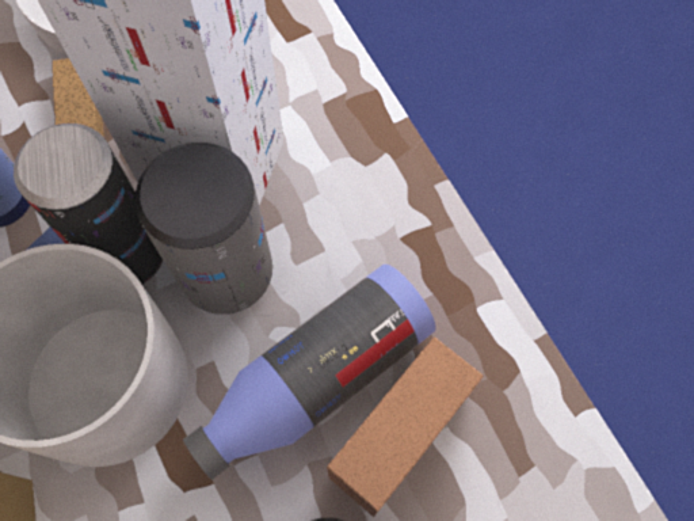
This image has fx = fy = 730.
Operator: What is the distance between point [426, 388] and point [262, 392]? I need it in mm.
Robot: about 95 millimeters
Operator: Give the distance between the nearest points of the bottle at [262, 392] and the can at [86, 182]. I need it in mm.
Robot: about 99 millimeters
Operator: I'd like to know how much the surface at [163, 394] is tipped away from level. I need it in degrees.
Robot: about 89°
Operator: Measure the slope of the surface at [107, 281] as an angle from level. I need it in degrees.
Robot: about 89°
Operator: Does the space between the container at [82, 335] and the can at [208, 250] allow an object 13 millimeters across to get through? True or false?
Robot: true
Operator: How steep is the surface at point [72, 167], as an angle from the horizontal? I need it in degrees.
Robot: about 0°
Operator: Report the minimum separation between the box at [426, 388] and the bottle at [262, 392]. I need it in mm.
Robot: about 7 millimeters
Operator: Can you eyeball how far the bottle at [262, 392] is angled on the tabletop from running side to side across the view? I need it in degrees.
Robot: about 38°
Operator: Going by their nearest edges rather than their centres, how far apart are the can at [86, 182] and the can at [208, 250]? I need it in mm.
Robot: about 12 millimeters
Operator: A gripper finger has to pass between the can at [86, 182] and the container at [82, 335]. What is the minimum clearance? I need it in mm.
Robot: about 9 millimeters
